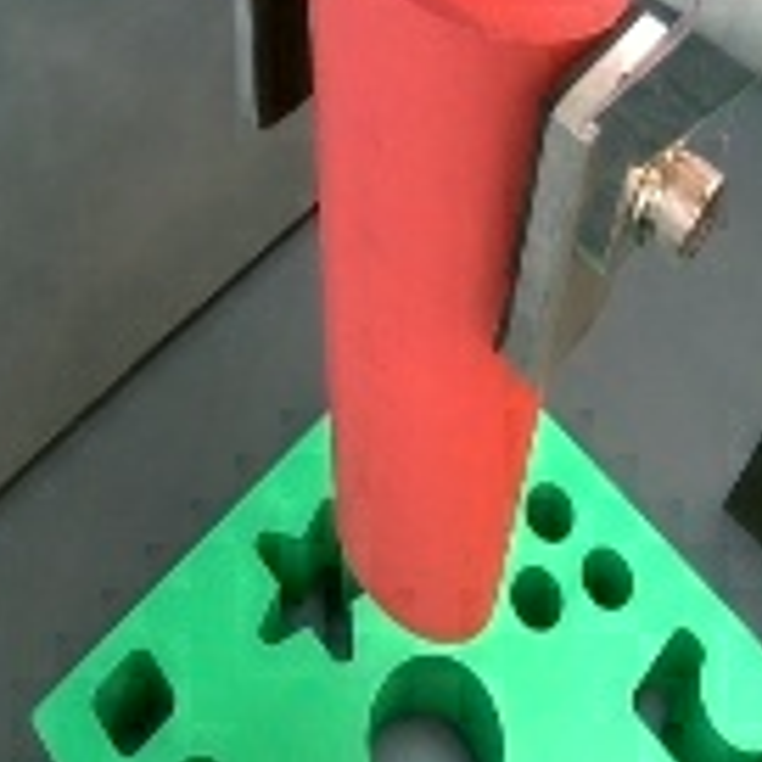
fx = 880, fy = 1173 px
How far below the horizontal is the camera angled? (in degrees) Approximately 56°.
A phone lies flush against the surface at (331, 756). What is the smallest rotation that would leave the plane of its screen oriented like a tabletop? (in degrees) Approximately 1°.
